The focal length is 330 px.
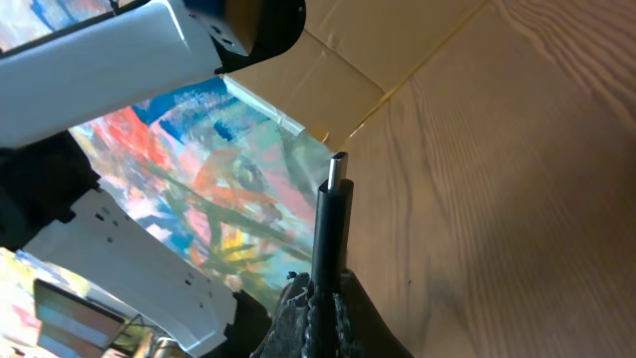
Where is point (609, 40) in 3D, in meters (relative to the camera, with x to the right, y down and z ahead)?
(0.304, -0.145, 0.338)

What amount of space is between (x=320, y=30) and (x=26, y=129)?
59.8 cm

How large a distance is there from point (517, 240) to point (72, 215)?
1.322ft

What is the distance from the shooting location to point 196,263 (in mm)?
1399

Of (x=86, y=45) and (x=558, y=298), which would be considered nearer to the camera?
(x=86, y=45)

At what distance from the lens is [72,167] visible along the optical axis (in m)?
0.292

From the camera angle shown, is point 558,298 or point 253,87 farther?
point 253,87

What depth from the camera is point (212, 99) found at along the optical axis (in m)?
0.857

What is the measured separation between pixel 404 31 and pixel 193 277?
620mm

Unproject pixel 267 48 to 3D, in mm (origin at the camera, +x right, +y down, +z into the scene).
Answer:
(-32, -83, 205)

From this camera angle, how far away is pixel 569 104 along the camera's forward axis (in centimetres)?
33.7

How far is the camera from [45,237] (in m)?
0.258

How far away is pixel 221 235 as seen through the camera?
1244 mm

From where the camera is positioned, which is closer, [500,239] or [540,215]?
[540,215]

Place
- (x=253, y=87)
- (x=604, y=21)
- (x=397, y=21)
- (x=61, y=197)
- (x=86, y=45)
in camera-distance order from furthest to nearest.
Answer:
(x=253, y=87), (x=397, y=21), (x=604, y=21), (x=61, y=197), (x=86, y=45)

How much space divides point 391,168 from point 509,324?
34.6 cm

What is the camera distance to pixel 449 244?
1.223 ft

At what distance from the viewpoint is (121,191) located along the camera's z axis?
1.145 metres

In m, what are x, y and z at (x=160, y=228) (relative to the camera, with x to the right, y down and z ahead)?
(-0.619, 0.194, 1.268)

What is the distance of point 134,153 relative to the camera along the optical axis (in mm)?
1017

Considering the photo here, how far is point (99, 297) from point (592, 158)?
190.8 cm

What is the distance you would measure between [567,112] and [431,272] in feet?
0.726

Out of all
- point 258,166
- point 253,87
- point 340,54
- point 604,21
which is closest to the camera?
point 604,21
